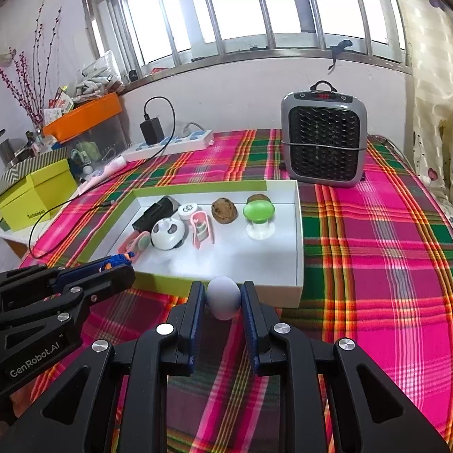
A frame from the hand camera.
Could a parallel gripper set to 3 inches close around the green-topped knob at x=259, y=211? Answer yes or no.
Yes.
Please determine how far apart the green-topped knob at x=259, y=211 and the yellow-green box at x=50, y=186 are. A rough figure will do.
About 20 inches, straight-line.
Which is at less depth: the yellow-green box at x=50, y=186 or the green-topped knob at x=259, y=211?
The green-topped knob is closer to the camera.
